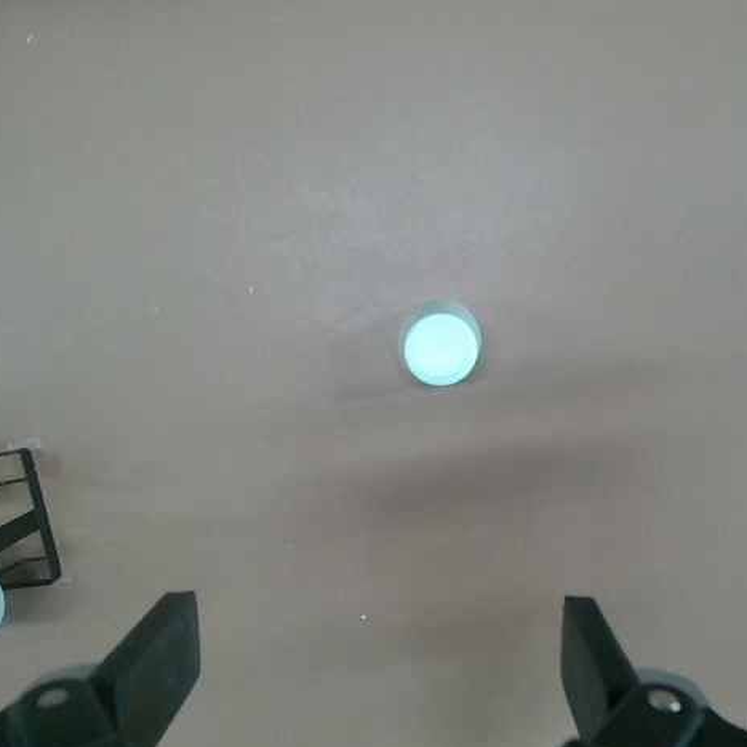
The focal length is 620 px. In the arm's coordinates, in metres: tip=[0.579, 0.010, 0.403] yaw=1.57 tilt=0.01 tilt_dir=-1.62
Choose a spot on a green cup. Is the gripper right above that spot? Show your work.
Green cup: pixel (440, 344)
Spot straight below the gripper: (418, 401)
Error right in the image ~ 0.020 m
Error up in the image ~ 0.055 m
Image right, in the arm's axes = (cos(yaw), sin(yaw)) = (cos(1.57), sin(1.57)) = (0.001, 1.000)
Image up, in the arm's axes = (-sin(yaw), cos(yaw)) = (-1.000, 0.001)
Move = error right * image right + error up * image up = 0.020 * (0.001, 1.000) + 0.055 * (-1.000, 0.001) = (-0.055, 0.020) m
Target = tip + move = (0.579, 0.010) + (-0.055, 0.020) = (0.524, 0.030) m
Distance to move = sqrt((-0.055)**2 + 0.020**2) = 0.059 m
Lined up (within 0.02 m)? 0.059 >= 0.02, so no
